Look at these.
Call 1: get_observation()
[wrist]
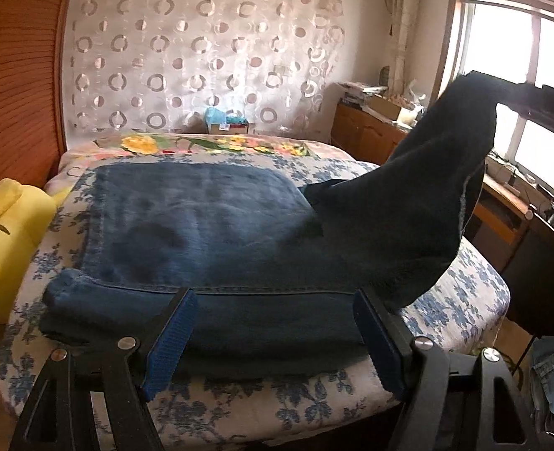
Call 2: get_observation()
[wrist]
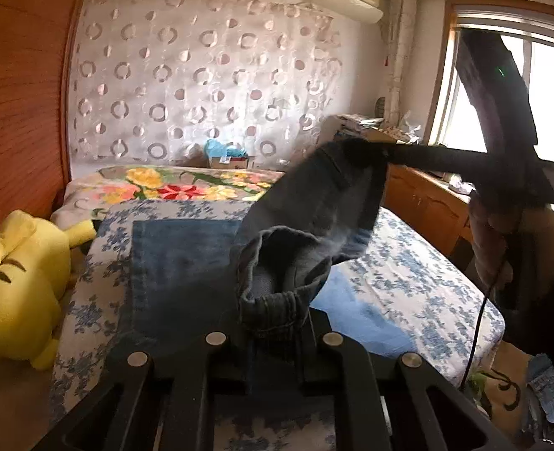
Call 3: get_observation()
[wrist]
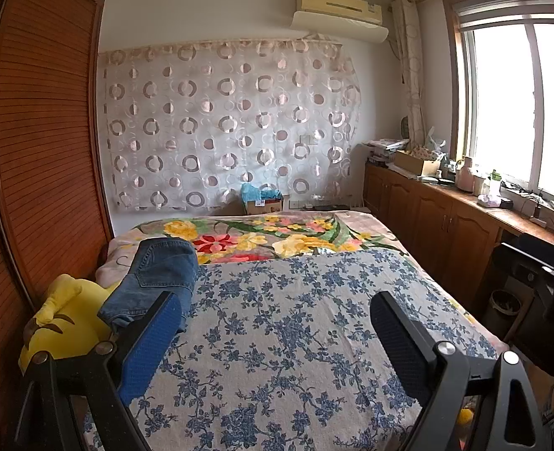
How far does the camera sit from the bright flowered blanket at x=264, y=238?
Around 1.337 m.
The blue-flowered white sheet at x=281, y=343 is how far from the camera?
0.391 m.
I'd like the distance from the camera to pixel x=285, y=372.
Around 0.336 m.
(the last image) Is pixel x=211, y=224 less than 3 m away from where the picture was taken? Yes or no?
Yes
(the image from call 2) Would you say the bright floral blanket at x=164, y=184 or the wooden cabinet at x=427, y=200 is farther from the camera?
My answer is the wooden cabinet.
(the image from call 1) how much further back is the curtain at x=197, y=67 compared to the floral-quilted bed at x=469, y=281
Depth difference is 1.369 m.
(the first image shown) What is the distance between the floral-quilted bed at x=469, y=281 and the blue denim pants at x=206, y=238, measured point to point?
About 0.378 m.
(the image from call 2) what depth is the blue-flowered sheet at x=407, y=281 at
The blue-flowered sheet at x=407, y=281 sits about 0.405 m away.
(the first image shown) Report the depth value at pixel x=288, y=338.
Roughly 0.171 m from the viewpoint.
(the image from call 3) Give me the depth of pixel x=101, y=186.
Pixel x=101, y=186 sits about 1.121 m away.
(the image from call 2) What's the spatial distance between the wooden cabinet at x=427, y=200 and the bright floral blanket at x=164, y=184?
Estimated: 1.561 m.
